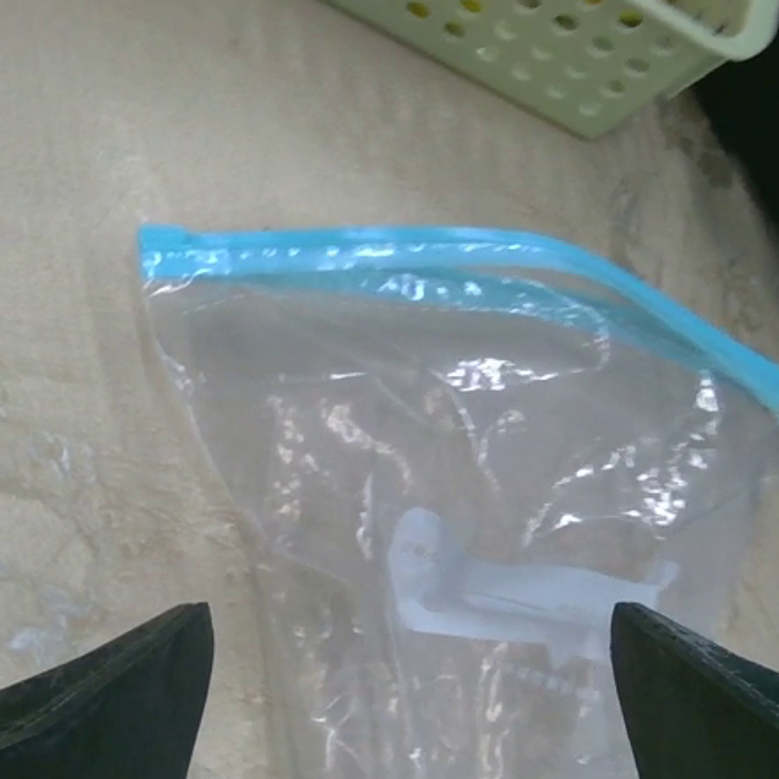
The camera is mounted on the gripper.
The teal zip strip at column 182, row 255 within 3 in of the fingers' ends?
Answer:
no
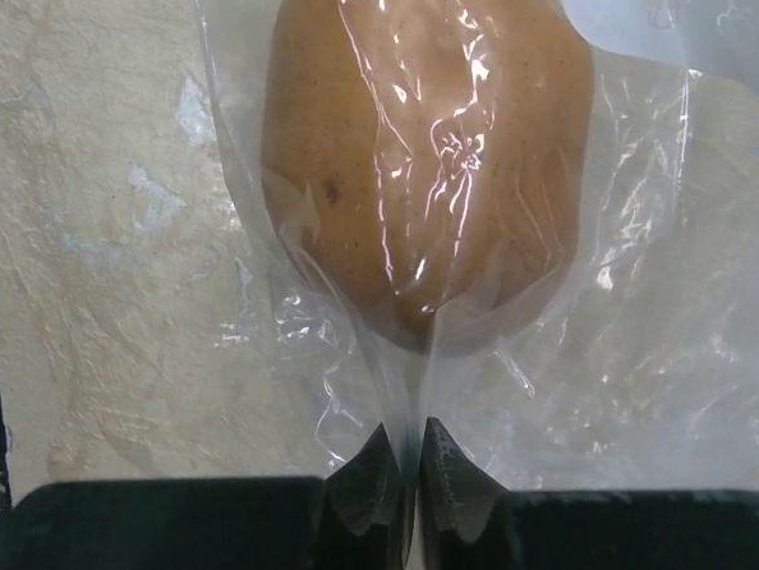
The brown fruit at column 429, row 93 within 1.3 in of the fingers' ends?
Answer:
no
